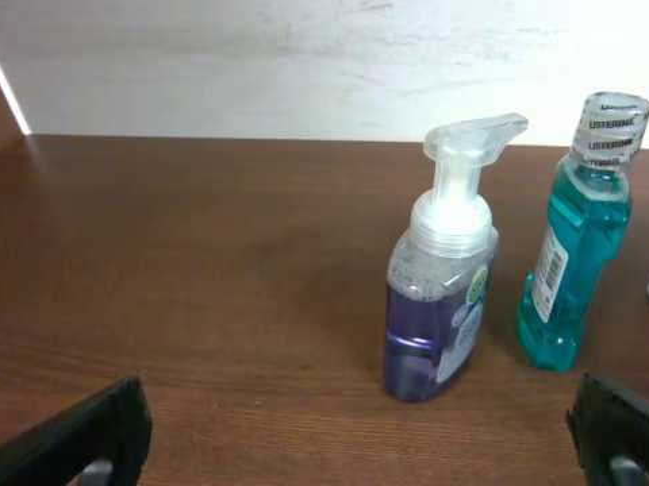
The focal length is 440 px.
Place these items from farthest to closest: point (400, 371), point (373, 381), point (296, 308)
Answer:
1. point (296, 308)
2. point (373, 381)
3. point (400, 371)

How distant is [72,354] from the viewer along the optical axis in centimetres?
32.6

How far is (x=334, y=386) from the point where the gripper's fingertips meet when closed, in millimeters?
198

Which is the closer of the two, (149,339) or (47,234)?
(149,339)

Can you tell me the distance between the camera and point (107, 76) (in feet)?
2.088

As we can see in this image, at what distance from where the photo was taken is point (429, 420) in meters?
0.258

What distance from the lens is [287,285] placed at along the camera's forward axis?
0.371 meters

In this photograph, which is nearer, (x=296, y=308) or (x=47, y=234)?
(x=296, y=308)

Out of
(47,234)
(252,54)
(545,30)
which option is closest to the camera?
(47,234)

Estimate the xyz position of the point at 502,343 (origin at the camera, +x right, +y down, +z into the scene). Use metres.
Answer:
(0.126, 0.072, 0.301)

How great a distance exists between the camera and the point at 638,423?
0.068 meters

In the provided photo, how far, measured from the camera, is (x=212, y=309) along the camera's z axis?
354 mm

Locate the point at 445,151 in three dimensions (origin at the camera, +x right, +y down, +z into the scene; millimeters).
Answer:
(55, -41, 194)

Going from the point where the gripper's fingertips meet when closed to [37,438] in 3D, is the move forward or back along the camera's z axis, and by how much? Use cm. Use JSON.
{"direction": "back", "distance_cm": 2.3}

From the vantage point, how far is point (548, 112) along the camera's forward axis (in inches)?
21.77

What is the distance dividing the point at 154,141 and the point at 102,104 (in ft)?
0.299

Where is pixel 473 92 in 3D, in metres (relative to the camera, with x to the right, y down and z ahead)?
(0.196, -0.197, 0.557)

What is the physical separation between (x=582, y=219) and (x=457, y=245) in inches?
2.92

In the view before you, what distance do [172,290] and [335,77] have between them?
35.7 centimetres

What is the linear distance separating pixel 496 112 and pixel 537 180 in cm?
12.4

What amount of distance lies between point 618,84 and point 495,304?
1.276 feet

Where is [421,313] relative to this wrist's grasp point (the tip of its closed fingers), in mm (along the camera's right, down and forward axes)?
(43, 3, 133)

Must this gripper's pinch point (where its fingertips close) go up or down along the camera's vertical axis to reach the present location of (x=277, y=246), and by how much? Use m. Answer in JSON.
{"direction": "up", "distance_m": 0.031}

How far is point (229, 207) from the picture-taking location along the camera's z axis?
0.486 meters

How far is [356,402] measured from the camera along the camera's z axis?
27.2 centimetres

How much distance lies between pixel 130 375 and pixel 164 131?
0.455 metres
